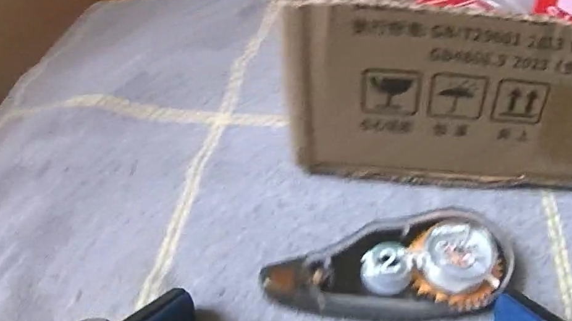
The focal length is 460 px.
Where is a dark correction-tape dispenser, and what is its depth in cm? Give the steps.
Location: (393, 267)
Endpoints: (268, 296), (513, 250)
Size in pixels = √((513 − 268)² + (296 − 250)²) = 249 px
True size ≈ 8.7 cm
Depth = focal length × true size / size in pixels = 460 × 8.7 / 249 = 16.1 cm
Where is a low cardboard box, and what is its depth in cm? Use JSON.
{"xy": [474, 78], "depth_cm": 15.2}
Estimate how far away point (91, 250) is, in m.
0.162
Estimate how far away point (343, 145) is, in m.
0.179
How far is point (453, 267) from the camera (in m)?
0.147
